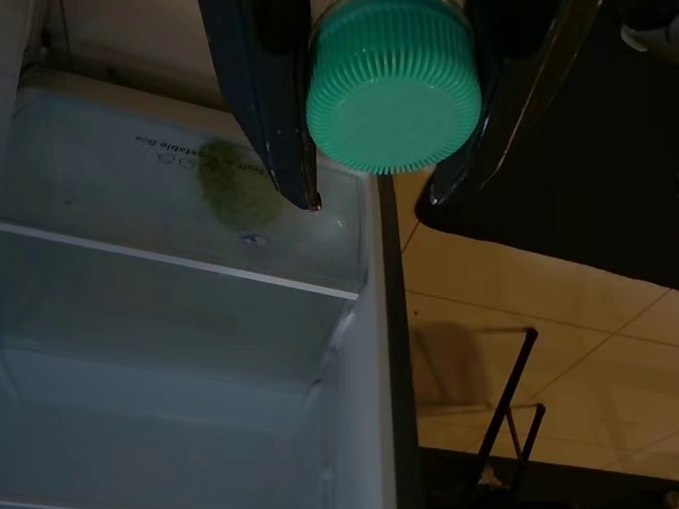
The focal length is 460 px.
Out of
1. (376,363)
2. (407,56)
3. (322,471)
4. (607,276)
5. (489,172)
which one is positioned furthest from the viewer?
(607,276)

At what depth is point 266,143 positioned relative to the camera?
3.23 inches

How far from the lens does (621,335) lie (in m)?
1.174

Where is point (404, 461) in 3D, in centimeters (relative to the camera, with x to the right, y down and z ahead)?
(5.4, 17.4, 37.9)

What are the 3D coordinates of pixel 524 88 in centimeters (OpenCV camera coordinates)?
(2.9, -2.6, 7.1)

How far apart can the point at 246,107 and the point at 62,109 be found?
576 mm

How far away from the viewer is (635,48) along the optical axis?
648mm

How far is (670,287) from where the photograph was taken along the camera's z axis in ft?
3.287

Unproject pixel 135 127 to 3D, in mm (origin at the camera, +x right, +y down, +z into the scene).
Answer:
(-252, -157, 556)

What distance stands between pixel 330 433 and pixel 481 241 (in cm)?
53.0

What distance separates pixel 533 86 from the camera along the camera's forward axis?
71 millimetres

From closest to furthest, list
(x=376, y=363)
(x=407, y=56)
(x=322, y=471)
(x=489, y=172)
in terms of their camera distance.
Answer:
(x=407, y=56) → (x=489, y=172) → (x=376, y=363) → (x=322, y=471)

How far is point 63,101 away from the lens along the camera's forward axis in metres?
0.541

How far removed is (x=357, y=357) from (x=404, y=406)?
0.364ft

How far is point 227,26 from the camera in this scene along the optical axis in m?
0.063

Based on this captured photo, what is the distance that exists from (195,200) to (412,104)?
0.481 m

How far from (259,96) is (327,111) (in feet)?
0.038

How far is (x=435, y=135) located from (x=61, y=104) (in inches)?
23.70

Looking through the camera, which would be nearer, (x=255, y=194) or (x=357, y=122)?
(x=357, y=122)

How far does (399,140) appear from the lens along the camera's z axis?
0.077m

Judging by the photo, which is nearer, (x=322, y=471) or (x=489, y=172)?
(x=489, y=172)

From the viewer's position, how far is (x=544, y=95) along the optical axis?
73mm

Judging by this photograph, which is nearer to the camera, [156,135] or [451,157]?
[451,157]
